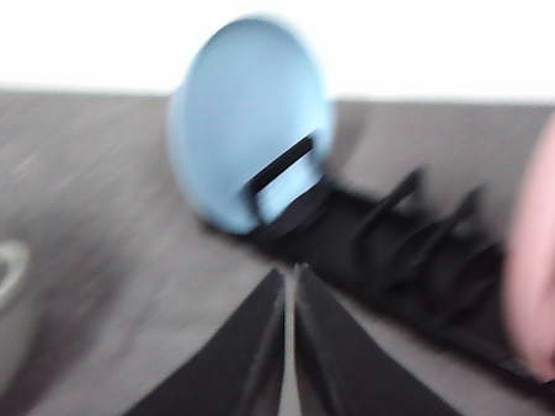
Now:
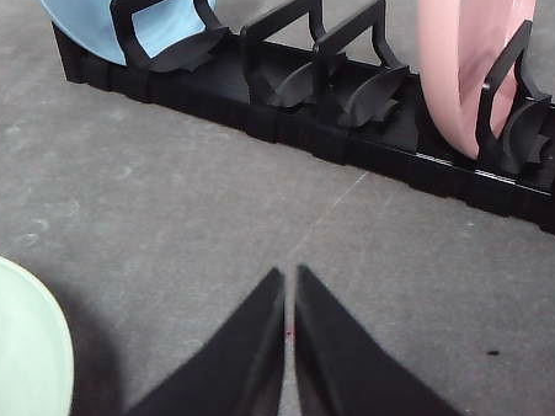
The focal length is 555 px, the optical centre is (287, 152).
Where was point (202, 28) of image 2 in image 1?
[314, 182]
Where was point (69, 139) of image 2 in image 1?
[211, 304]
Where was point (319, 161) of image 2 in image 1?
[419, 345]
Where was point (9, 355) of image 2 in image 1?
out of view
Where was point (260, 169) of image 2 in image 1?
hidden
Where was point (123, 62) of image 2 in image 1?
[251, 228]
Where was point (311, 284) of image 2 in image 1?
on the gripper
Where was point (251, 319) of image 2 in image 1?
on the gripper
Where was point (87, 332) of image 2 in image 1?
out of view
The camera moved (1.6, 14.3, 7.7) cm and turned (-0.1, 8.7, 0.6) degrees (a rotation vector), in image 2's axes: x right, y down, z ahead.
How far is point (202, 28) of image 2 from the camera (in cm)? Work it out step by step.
In image 1: (314, 182)
Lens distortion: small
With the camera's turn undone = (314, 182) rotated by (0.1, -8.7, -0.6) degrees = (230, 181)
Shift in y = 181 - 28 = 153 px
Pixels from centre = 181 - 152 = 29 px
Depth = (focal length · move down - pixels from centre · move ahead) / shift = (555 · 14.3 - 29 · 7.7) / 153 = (7936.5 - 223.3) / 153 = 7713.2 / 153 = 50.4 cm
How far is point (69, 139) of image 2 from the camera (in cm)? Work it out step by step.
In image 1: (211, 304)
Lens distortion: small
With the camera's turn undone = (211, 304) rotated by (0.1, -8.7, -0.6) degrees = (124, 309)
Shift in y = 309 - 139 = 170 px
Pixels from centre = 309 - 152 = 157 px
Depth = (focal length · move down - pixels from centre · move ahead) / shift = (555 · 14.3 - 157 · 7.7) / 170 = (7936.5 - 1208.9) / 170 = 6727.6 / 170 = 39.6 cm
